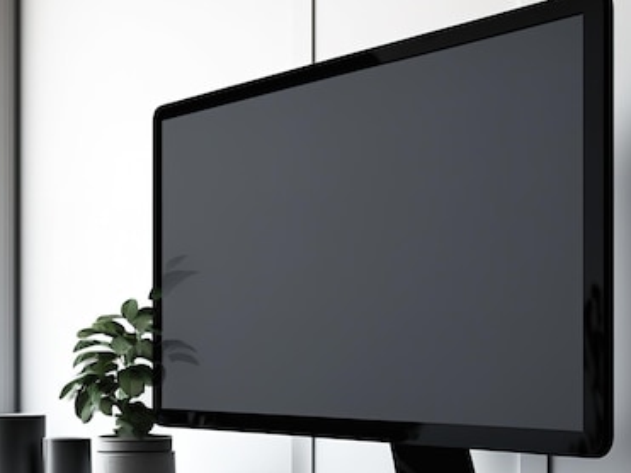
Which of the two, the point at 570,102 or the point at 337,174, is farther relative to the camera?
the point at 337,174

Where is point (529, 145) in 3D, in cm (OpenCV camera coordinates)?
(24, -10, 156)

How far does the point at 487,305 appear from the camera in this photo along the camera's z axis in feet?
5.27

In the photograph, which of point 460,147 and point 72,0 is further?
point 72,0

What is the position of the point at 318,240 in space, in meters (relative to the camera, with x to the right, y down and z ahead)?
(0.00, 0.01, 1.85)

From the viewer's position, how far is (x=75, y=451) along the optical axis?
2180 mm

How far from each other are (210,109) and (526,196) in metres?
0.66

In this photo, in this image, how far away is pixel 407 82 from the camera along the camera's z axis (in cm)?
173

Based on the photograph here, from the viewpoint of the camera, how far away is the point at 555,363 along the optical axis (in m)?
1.52

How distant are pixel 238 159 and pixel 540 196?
590 mm

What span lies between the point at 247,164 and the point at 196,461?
67 centimetres

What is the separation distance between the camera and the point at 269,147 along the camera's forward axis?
195 centimetres

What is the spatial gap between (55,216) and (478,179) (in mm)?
1369

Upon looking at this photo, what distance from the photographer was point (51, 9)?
285 cm

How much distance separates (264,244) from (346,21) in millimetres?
421

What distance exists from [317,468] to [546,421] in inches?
27.8

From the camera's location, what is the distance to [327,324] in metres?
1.84

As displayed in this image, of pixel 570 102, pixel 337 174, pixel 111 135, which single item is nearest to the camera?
pixel 570 102

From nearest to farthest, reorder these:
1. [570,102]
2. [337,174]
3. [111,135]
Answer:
[570,102] < [337,174] < [111,135]

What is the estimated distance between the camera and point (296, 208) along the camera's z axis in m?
1.89

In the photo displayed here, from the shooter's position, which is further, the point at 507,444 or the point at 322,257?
the point at 322,257

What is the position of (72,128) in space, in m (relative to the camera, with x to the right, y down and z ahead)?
(-0.49, -0.22, 2.76)

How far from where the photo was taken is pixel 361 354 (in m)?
1.78
